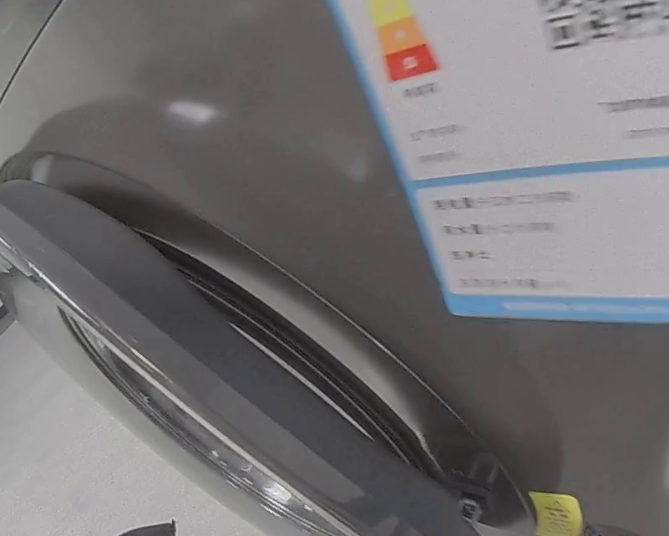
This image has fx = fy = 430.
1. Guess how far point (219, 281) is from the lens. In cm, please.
~14.1cm
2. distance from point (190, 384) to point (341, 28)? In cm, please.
~8.3cm
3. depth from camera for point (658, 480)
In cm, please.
~9.6cm
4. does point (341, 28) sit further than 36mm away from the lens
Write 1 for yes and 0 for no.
1
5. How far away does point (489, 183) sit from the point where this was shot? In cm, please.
~7.3cm
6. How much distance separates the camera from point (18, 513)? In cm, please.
~105.6cm
